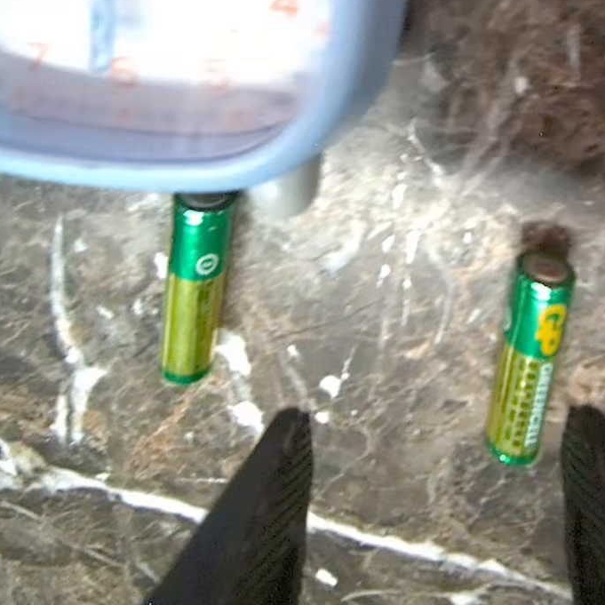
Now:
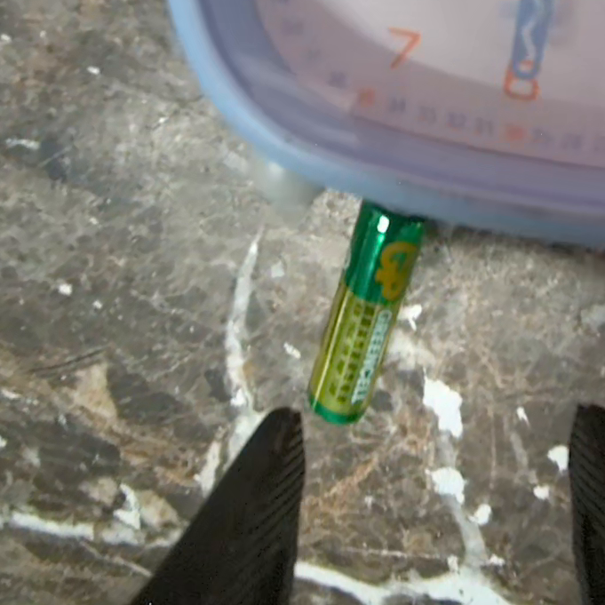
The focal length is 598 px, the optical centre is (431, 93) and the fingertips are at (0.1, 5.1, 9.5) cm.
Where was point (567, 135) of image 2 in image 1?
[163, 111]
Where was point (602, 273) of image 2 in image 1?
[329, 225]
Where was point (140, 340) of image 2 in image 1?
out of view
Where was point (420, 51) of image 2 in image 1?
[50, 57]
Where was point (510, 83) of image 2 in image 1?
[115, 75]
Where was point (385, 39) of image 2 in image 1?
[24, 50]
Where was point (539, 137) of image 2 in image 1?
[144, 114]
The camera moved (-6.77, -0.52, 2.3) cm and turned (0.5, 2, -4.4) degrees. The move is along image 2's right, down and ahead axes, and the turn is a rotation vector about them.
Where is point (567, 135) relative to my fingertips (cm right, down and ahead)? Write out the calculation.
In image 1: (163, 111)
Lens distortion: small
Without the rotation = (163, 111) rotated by (-0.5, -2, 4.4) degrees = (137, 95)
Disparity in x = 137 - 567 = -430 px
Pixels from centre = 137 - 431 = -294 px
Depth = (focal length · move right - pixels from centre · move ahead) / disparity = (598 · (-6.77) - (-294) · 2.3) / (-430) = (-4048.46 - (-676.2)) / (-430) = -3372.26 / (-430) = 7.8 cm
Right of the camera = (x - centre x) · depth / focal length = (567 - 431) · 7.8 / 598 = 1.8 cm
Down from the camera = (y - centre y) · depth / focal length = (135 - 93) · 7.8 / 598 = 0.5 cm
From the fingertips = (right, down, depth) - fingertips = (1.8, 0.5, 7.8) - (0.1, 5.1, 9.5) = (1.7, -4.6, -1.7) cm
Would closing now pinch that exact spot? no
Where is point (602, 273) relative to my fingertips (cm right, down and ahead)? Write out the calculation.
In image 1: (329, 225)
Lens distortion: small
Without the rotation = (329, 225) rotated by (-0.5, -2, 4.4) degrees = (297, 222)
Disparity in x = 297 - 602 = -305 px
Pixels from centre = 297 - 431 = -134 px
Depth = (focal length · move right - pixels from centre · move ahead) / disparity = (598 · (-6.77) - (-134) · 2.3) / (-305) = (-4048.46 - (-308.2)) / (-305) = -3740.26 / (-305) = 12.3 cm
Right of the camera ≈ 3.5 cm
Down from the camera ≈ 3.4 cm
From the fingertips = (right, down, depth) - fingertips = (3.5, 3.4, 12.3) - (0.1, 5.1, 9.5) = (3.4, -1.7, 2.8) cm
Would closing now pinch that exact spot? no
